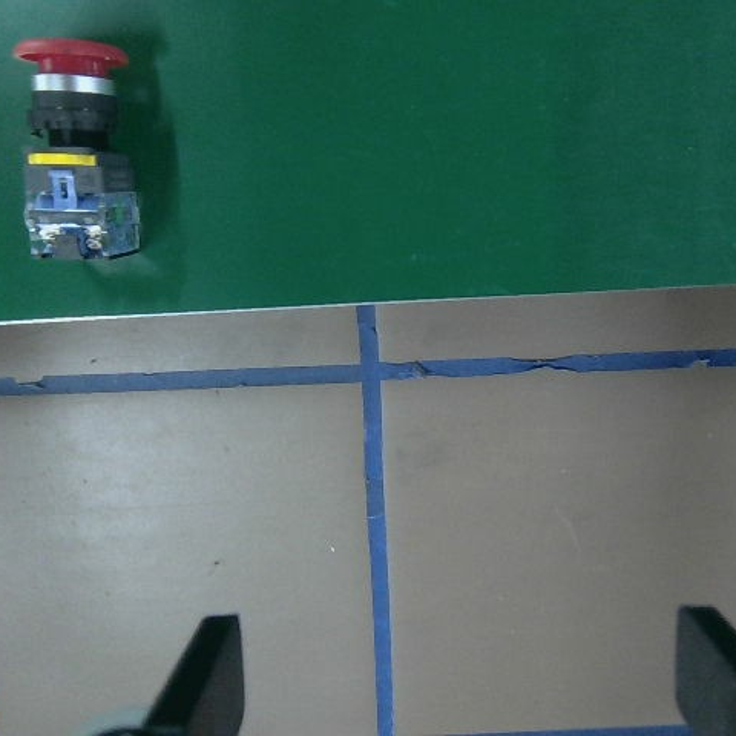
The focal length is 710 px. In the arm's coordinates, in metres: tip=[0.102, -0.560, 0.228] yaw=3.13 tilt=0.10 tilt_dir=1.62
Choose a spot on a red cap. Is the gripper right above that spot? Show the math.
Red cap: pixel (55, 54)
Where the gripper would land: (422, 396)
Error right in the picture ≈ -0.135 m
Error up in the picture ≈ 0.154 m
Picture right, in the arm's axes = (cos(yaw), sin(yaw)) = (cos(3.13), sin(3.13)) = (-1.000, 0.012)
Picture up, in the arm's axes = (-sin(yaw), cos(yaw)) = (-0.012, -1.000)
Move = error right × picture right + error up × picture up = -0.135 × (-1.000, 0.012) + 0.154 × (-0.012, -1.000) = (0.133, -0.156) m
Target = tip + move = (0.102, -0.560) + (0.133, -0.156) = (0.235, -0.716) m
Length of the move = √(0.133² + (-0.156)²) = 0.205 m
Lined up (within 0.02 m)? 0.205 ≥ 0.02, so no
